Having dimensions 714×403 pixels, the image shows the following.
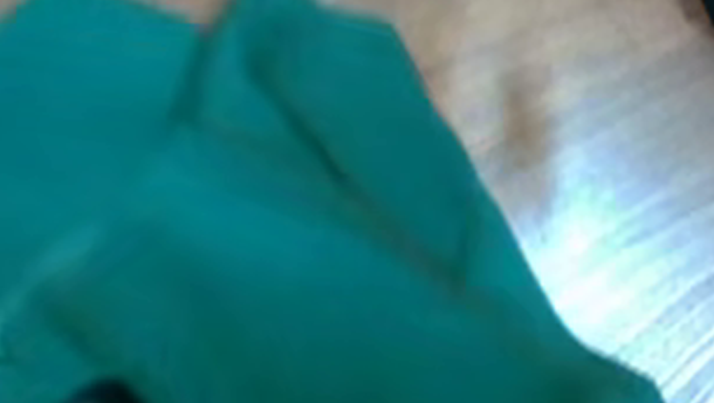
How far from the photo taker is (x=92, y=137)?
1.122ft

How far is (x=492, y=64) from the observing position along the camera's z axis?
44.6 cm

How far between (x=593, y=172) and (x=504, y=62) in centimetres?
8.1

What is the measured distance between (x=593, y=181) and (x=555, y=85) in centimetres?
6.3

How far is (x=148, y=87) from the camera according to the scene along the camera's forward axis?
1.181 ft

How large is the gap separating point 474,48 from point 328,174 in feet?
0.442

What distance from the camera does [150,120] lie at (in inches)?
13.89

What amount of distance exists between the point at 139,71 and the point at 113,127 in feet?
0.109

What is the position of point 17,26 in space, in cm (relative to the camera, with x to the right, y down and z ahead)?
(-16.3, -8.3, 35.0)

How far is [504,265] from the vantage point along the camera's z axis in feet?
1.269

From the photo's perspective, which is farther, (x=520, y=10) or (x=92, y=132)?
(x=520, y=10)

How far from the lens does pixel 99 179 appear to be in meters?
0.334

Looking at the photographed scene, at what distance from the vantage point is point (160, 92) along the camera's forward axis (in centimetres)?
36.1

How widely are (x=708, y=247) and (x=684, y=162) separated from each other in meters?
0.053

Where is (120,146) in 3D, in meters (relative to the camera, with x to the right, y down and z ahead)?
(-0.109, -0.025, 0.344)

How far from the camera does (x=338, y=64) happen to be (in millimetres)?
398

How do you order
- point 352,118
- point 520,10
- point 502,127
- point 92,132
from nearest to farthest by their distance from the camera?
point 92,132
point 352,118
point 502,127
point 520,10

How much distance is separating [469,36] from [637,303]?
0.576 ft

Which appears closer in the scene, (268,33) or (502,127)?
(268,33)

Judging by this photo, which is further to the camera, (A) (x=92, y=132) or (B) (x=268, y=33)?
(B) (x=268, y=33)

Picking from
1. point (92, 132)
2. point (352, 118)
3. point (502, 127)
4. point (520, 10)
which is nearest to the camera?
point (92, 132)

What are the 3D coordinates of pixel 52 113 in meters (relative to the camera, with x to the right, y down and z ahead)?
(-0.140, -0.040, 0.341)

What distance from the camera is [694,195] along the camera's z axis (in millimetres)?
451
